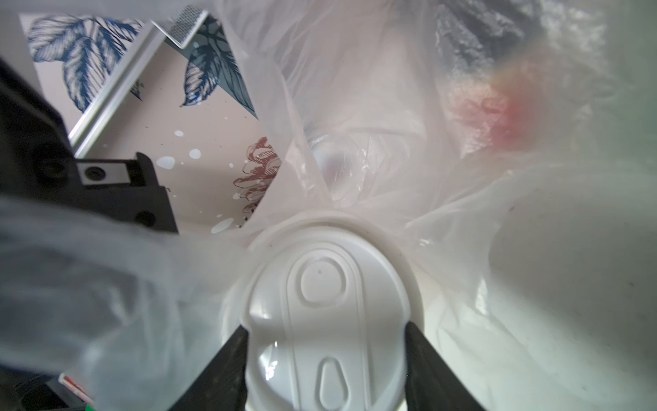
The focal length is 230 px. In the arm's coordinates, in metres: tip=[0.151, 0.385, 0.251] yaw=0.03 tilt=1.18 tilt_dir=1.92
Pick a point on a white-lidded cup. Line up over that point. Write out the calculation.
White-lidded cup: pixel (327, 302)
Where the gripper would land: (328, 334)
Offset right in the picture ≈ 0.008 m
Offset up in the picture ≈ 0.009 m
Picture right, in the arm's axes = (cos(yaw), sin(yaw)) = (cos(0.03), sin(0.03)) = (1.000, 0.030)
Picture up, in the arm's axes = (-sin(yaw), cos(yaw)) = (-0.030, 1.000)
Move = offset right × picture right + offset up × picture up = 0.008 × (1.000, 0.030) + 0.009 × (-0.030, 1.000) = (0.008, 0.009) m
New position = tip + move = (0.151, 0.385) + (0.008, 0.009) = (0.159, 0.394) m
Distance to move = √(0.008² + 0.009²) = 0.012 m
Lined up before moving (within 0.02 m)? 0.012 < 0.02, so yes
